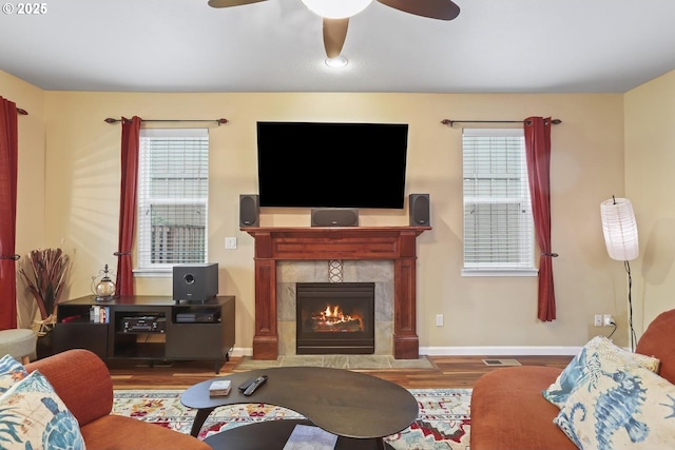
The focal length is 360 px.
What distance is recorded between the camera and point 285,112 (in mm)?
3773

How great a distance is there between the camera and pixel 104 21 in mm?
2512

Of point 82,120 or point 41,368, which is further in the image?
point 82,120

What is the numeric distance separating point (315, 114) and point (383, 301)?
82.3 inches

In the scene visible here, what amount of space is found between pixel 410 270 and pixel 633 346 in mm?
2406

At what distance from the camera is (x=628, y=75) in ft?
11.0

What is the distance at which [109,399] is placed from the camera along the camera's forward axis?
162 cm

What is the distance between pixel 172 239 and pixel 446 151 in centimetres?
306

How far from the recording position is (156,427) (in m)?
1.49

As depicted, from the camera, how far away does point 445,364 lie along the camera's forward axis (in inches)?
137

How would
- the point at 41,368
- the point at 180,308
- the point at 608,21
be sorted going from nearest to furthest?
the point at 41,368, the point at 608,21, the point at 180,308

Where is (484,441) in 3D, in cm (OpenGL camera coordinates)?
(59, -87, -143)

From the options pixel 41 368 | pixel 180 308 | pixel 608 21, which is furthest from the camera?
pixel 180 308

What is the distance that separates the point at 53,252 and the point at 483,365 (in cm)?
437

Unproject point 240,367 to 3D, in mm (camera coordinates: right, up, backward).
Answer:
(-913, -1348, -3373)

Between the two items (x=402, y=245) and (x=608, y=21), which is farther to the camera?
(x=402, y=245)

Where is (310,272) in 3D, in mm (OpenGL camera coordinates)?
(-279, -492, -3695)

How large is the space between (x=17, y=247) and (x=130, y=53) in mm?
2178

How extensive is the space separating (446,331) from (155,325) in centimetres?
287

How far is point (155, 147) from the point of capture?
379 cm

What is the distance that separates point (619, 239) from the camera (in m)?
3.32

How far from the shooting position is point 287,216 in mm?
3744
